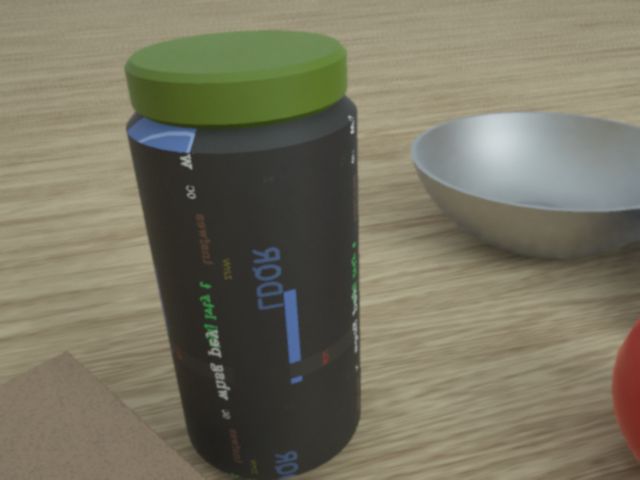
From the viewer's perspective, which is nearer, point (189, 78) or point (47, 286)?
point (189, 78)

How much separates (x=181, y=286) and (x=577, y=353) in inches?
7.67

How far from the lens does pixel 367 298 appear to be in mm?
333

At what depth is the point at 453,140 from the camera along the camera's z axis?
0.429 metres

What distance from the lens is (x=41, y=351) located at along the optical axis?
11.96 inches

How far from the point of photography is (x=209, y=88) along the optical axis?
0.156m

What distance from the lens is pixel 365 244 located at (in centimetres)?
38.6

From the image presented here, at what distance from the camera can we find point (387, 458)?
236mm

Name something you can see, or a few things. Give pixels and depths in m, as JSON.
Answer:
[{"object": "bowl", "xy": [535, 176], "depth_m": 0.435}]

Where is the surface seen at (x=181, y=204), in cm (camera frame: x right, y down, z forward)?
(-3.9, -1.0, 17.2)

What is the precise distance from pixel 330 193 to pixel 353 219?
2.0 cm

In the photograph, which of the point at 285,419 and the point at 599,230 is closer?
the point at 285,419

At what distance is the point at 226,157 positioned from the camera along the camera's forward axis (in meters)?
0.162

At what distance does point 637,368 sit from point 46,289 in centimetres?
30.8

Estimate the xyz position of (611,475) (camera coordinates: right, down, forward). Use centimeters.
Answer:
(10.8, 8.7, 22.4)

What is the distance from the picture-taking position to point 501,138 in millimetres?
441

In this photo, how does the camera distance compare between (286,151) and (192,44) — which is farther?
(192,44)

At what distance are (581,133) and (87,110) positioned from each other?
52.5cm
